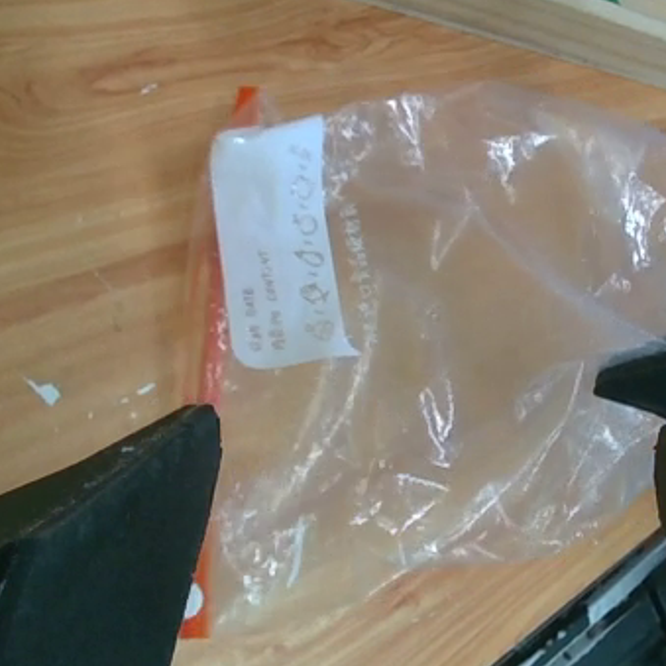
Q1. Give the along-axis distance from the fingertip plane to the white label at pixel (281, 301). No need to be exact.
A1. Around 0.16 m.

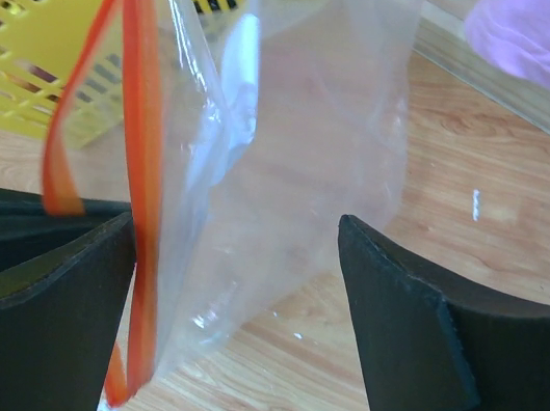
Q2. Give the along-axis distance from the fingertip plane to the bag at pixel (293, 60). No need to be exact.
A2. Around 0.25 m.

